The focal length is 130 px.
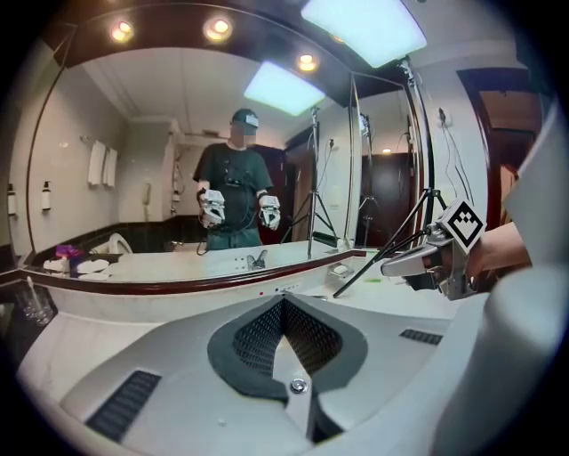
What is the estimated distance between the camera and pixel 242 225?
0.905m

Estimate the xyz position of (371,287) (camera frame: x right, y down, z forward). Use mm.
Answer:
(397, 276, 502)

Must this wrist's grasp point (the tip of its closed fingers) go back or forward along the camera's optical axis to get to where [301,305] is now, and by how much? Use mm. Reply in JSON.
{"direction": "back", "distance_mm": 23}

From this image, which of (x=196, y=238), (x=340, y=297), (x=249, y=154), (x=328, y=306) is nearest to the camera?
(x=328, y=306)

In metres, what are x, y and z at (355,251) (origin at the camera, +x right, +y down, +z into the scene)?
(0.361, 0.129, 0.608)

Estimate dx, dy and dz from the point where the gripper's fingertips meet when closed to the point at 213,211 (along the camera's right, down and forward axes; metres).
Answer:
(-0.320, -0.117, 0.460)

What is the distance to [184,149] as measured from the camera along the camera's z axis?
159.8 centimetres

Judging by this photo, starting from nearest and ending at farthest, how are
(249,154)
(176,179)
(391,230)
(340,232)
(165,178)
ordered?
(391,230)
(249,154)
(340,232)
(165,178)
(176,179)

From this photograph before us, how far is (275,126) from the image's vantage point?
5.040ft

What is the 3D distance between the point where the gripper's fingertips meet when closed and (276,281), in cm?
32.4

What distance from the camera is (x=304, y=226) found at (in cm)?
151.8

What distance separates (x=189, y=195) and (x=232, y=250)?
154.4 centimetres

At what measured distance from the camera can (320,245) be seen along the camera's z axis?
1090 millimetres

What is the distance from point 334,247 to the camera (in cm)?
101.4

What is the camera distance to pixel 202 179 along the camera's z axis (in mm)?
732

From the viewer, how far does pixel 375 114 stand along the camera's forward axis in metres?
0.706

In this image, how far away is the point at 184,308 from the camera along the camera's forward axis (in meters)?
0.274

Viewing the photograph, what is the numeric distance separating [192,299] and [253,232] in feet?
2.337

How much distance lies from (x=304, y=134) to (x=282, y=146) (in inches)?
14.75

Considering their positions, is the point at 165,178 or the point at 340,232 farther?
the point at 165,178

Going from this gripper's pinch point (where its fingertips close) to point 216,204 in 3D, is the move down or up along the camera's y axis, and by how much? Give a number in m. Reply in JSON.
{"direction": "up", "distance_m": 0.151}

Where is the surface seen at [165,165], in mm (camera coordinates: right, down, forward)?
(-1386, -718, 1212)

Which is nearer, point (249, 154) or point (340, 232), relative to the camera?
point (249, 154)

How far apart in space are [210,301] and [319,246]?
903mm

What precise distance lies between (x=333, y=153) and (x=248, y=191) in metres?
0.779

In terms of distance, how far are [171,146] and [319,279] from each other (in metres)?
2.028

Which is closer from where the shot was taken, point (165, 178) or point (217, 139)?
point (165, 178)
